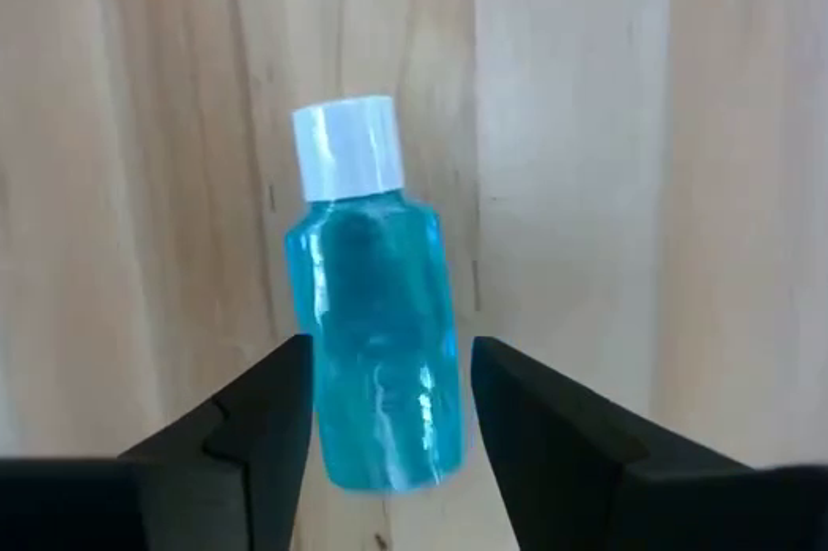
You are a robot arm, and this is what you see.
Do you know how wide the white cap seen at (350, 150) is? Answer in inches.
0.9
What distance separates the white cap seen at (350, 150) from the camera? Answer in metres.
0.114
